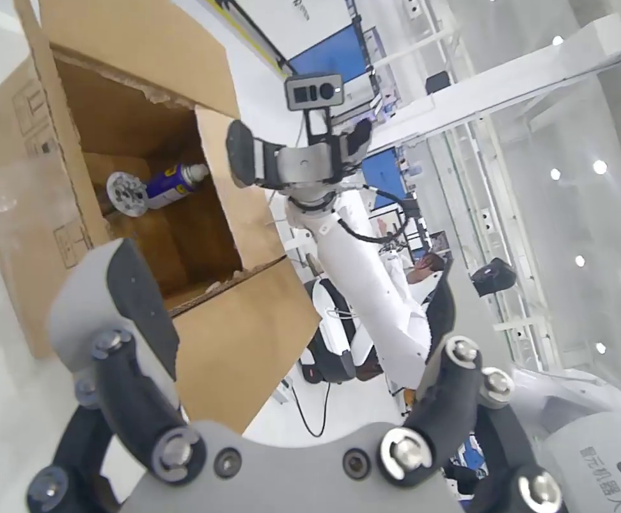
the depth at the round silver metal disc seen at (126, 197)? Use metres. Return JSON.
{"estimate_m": 0.378}
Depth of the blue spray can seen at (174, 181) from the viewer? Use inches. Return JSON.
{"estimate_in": 16.2}
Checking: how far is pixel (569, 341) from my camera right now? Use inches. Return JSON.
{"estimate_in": 244.8}
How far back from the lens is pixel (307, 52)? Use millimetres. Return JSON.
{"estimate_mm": 3738}
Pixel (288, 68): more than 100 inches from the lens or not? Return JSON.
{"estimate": true}
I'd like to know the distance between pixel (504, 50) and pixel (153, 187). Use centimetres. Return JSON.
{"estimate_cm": 685.8}
